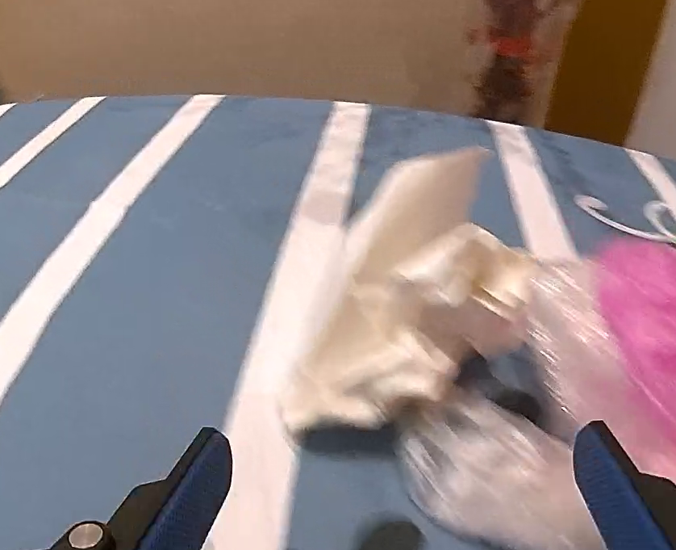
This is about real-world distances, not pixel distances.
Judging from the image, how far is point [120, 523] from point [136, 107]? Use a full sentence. The estimated distance from point [136, 107] to point [120, 523] is 16.2 in.
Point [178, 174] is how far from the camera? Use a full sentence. From the lens, point [178, 174] is about 12.2 in away.
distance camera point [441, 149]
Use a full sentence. The depth of point [441, 149] is 13.7 in.
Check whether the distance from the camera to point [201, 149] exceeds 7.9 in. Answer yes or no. yes
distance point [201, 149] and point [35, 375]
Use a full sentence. Measured in 3D, the distance from point [201, 149] to point [35, 375] is 8.1 in.
